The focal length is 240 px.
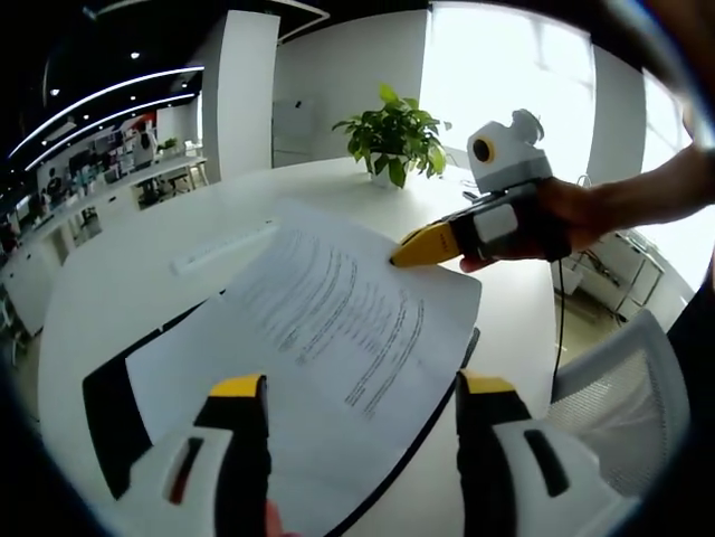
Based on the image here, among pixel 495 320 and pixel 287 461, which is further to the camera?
pixel 495 320

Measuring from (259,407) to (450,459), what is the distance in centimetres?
18.6

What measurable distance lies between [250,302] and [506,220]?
0.29 meters

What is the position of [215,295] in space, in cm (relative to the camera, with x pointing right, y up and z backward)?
(-20.5, -3.8, -28.5)

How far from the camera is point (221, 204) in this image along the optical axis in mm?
617

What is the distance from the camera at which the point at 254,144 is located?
2377 mm

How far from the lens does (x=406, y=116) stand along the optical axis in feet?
2.18

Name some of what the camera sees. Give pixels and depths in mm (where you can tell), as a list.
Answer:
- page [336,319]
- potted plant [391,134]: 672 mm

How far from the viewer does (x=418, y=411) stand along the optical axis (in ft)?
0.61

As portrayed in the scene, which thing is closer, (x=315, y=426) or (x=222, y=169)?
(x=315, y=426)

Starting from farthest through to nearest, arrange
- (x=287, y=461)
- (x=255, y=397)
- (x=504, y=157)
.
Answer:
(x=504, y=157) → (x=287, y=461) → (x=255, y=397)

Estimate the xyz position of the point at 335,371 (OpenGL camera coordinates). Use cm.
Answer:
(-2.5, -10.1, -21.6)

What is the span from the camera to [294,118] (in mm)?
2700

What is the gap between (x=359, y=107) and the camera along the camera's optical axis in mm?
2278

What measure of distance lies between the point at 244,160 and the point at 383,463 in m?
3.02

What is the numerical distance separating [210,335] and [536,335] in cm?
45.4

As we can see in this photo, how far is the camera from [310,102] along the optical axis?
2475mm

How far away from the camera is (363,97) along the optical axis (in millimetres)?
2189
